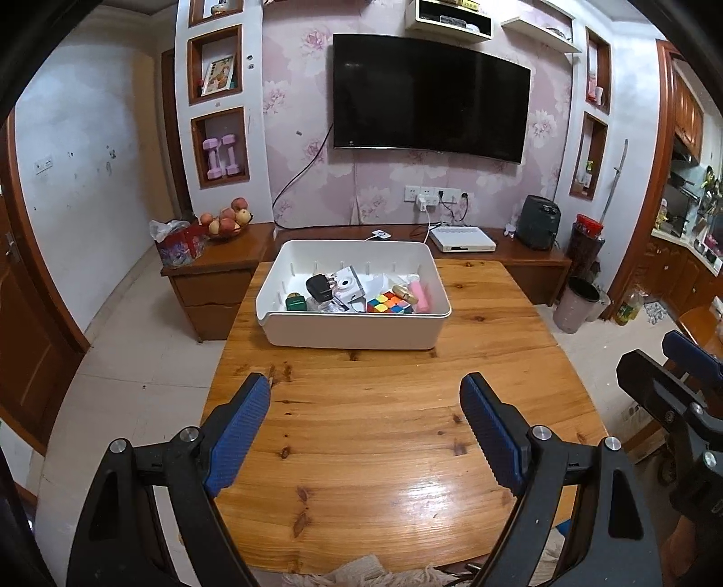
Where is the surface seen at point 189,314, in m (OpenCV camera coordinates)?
(-0.840, 0.061, 1.160)

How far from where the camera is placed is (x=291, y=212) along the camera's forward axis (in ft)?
4.689

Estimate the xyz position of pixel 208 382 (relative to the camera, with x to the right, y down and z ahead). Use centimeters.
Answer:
(-70.8, 37.5, 110.4)

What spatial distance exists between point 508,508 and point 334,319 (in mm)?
361

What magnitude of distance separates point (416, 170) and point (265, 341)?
1248 millimetres

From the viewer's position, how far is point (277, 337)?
0.435m

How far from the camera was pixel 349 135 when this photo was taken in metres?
1.144

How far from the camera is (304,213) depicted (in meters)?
1.440

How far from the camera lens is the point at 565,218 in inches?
56.99

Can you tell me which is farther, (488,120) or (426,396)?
(488,120)

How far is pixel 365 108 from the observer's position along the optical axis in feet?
3.488

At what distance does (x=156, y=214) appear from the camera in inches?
79.49

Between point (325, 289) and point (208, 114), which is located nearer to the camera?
point (325, 289)

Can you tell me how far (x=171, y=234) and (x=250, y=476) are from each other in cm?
100.2

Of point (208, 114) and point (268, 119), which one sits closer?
point (208, 114)

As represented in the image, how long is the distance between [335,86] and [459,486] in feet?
4.655

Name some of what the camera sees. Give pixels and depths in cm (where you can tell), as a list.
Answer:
- colour cube (389, 304): 46.4 cm
- cloth (362, 576)
- low wooden cabinet (452, 253)
- wall TV (429, 97): 103.9 cm
- pink block (421, 298)
- black adapter (319, 287): 46.9 cm

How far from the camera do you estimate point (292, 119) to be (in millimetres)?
1106
